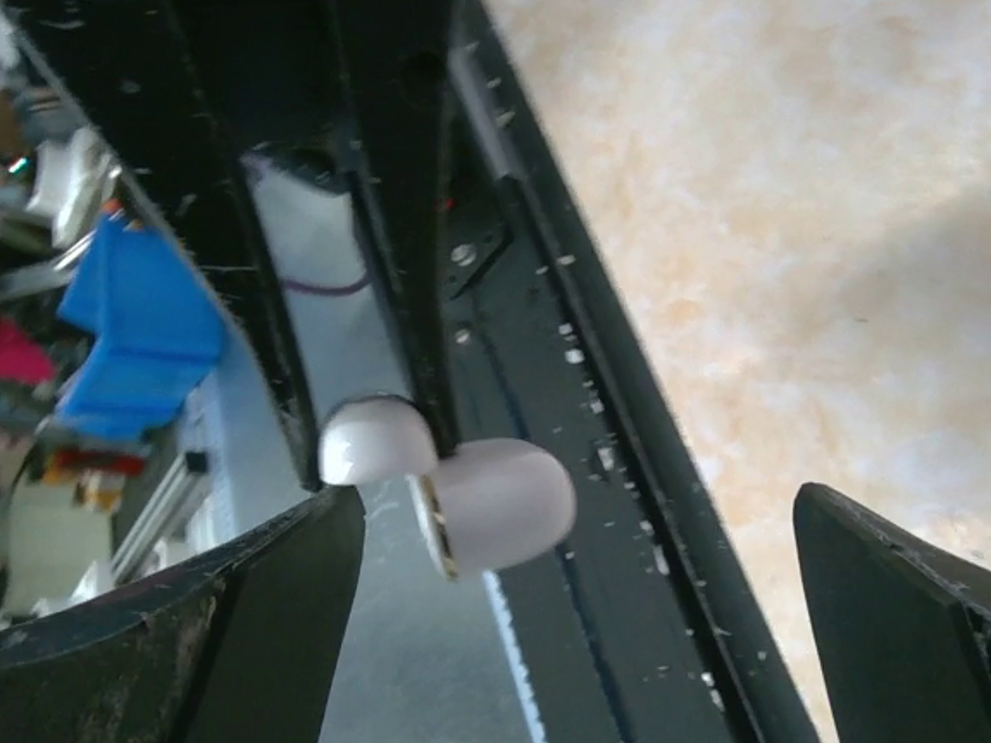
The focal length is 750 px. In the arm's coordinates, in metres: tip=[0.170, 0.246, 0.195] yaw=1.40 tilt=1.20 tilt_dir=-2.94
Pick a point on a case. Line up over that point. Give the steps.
Case: pixel (507, 504)
Where the gripper would land: (913, 517)
Gap right in the picture: about -0.009 m
Gap up in the picture: about -0.002 m
Picture right, in the arm's axes = (cos(yaw), sin(yaw)) = (cos(1.40), sin(1.40)) = (0.170, 0.985)
Picture up, in the arm's axes = (-sin(yaw), cos(yaw)) = (-0.985, 0.170)
Move = gap right * picture right + gap up * picture up = -0.009 * (0.170, 0.985) + (-0.002) * (-0.985, 0.170) = (0.000, -0.009) m
Target = tip + move = (0.170, 0.246) + (0.000, -0.009) = (0.170, 0.237) m
Distance to move = sqrt(0.000^2 + (-0.009)^2) = 0.009 m
Lined up before the move (within 0.02 m)? 0.009 < 0.02, so yes
